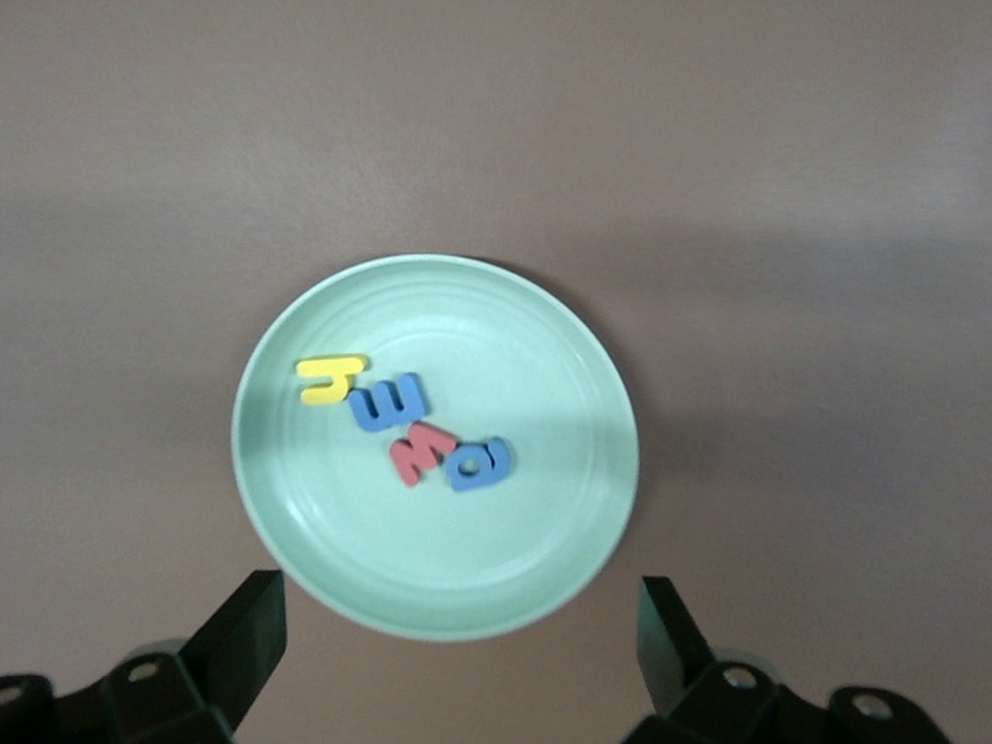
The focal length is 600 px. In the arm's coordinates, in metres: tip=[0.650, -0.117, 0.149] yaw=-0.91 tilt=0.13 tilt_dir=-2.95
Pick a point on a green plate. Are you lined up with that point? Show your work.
Green plate: at (425, 561)
Where the gripper would land: (497, 443)
Error right in the picture ≈ -0.040 m
Error up in the picture ≈ -0.070 m
Picture right, in the arm's axes = (cos(yaw), sin(yaw)) = (cos(-0.91), sin(-0.91)) = (0.614, -0.790)
Picture up, in the arm's axes = (-sin(yaw), cos(yaw)) = (0.790, 0.614)
Move = error right × picture right + error up × picture up = -0.040 × (0.614, -0.790) + (-0.070) × (0.790, 0.614) = (-0.080, -0.011) m
Target = tip + move = (0.650, -0.117) + (-0.080, -0.011) = (0.570, -0.128) m
Distance to move = √((-0.080)² + (-0.011)²) = 0.081 m
Lined up (within 0.02 m)? 0.081 ≥ 0.02, so no
